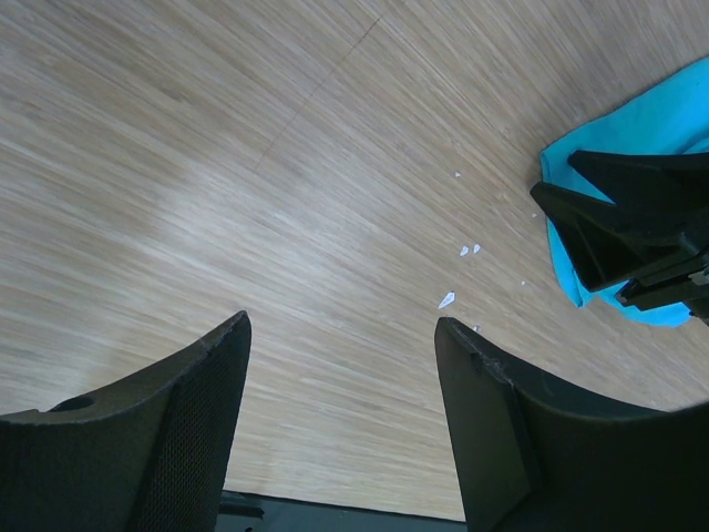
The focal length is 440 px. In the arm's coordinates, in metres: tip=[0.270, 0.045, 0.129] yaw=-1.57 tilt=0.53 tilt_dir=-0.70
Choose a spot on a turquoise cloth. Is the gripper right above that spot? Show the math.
Turquoise cloth: pixel (666, 121)
Going straight down, the gripper lands at: (272, 210)
Offset right in the image ≈ 0.298 m
Offset up in the image ≈ 0.036 m
Image right, in the arm's axes = (cos(yaw), sin(yaw)) = (cos(-1.57), sin(-1.57)) = (0.001, -1.000)
Image up, in the arm's axes = (-sin(yaw), cos(yaw)) = (1.000, 0.001)
Move = offset right × image right + offset up × image up = 0.298 × (0.001, -1.000) + 0.036 × (1.000, 0.001) = (0.036, -0.298) m
Goal = tip + move = (0.270, 0.045) + (0.036, -0.298) = (0.306, -0.253) m
Length of the move = √(0.036² + (-0.298)²) = 0.300 m
Lined up (within 0.02 m)? 0.300 ≥ 0.02, so no
